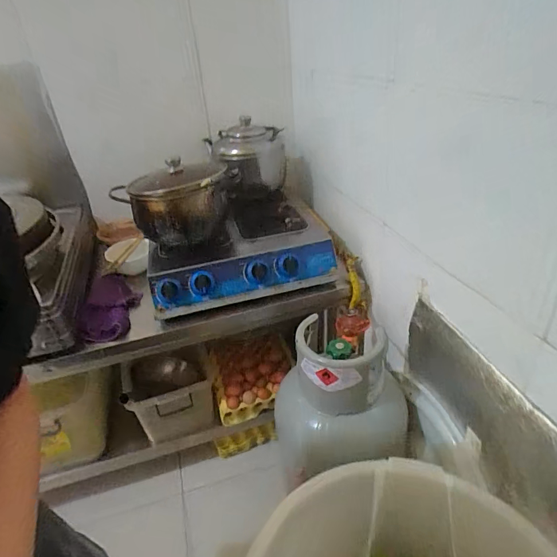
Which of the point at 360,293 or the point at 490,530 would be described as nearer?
the point at 490,530

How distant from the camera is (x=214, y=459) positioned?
1.336 metres

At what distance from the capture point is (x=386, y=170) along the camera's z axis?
131.0cm

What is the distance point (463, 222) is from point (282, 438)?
0.924 meters

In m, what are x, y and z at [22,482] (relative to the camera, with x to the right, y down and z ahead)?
(-0.192, 0.153, 0.300)

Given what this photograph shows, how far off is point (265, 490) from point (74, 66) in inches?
60.05

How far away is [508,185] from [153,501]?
4.768ft

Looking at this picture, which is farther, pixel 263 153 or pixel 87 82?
pixel 87 82

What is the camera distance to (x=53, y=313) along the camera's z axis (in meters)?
0.865

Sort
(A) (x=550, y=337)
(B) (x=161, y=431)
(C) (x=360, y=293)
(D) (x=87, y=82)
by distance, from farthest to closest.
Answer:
1. (D) (x=87, y=82)
2. (B) (x=161, y=431)
3. (C) (x=360, y=293)
4. (A) (x=550, y=337)

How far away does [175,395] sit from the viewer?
1.127m

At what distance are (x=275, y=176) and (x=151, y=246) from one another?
17.65 inches

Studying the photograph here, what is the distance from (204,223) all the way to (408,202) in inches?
29.71

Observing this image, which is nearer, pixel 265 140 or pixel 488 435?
pixel 488 435

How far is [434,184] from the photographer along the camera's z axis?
1297mm

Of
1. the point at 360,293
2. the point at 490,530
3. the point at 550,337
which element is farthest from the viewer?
the point at 360,293

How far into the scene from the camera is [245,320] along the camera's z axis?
102.4cm

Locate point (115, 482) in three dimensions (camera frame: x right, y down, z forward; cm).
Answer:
(-51.4, 64.2, 126.7)

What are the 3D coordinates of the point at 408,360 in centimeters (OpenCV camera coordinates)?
(31.1, 19.6, 96.3)

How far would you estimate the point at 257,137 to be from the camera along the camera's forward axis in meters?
1.188

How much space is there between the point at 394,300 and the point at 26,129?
1.153 meters

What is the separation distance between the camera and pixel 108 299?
3.381ft

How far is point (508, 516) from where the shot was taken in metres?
0.679
